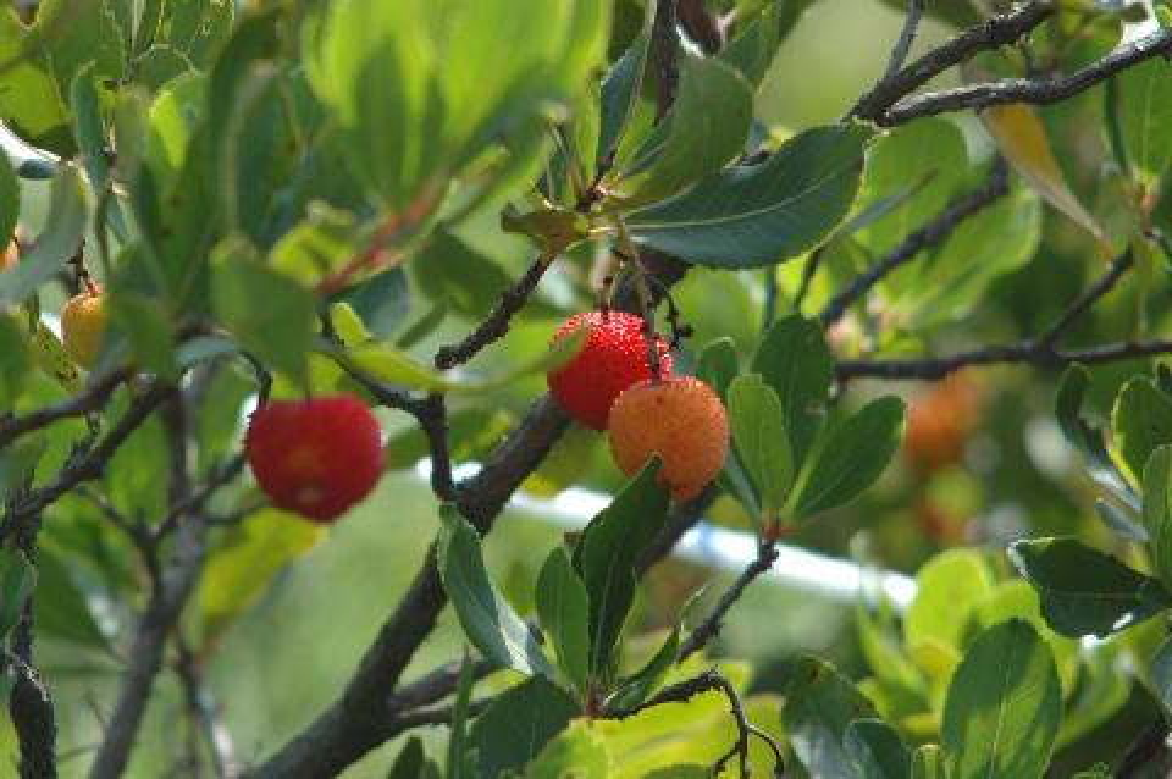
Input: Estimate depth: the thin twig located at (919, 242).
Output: 725 millimeters
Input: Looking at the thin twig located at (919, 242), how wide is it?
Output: 5 millimeters
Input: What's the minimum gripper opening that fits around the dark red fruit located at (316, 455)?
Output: 21 millimeters
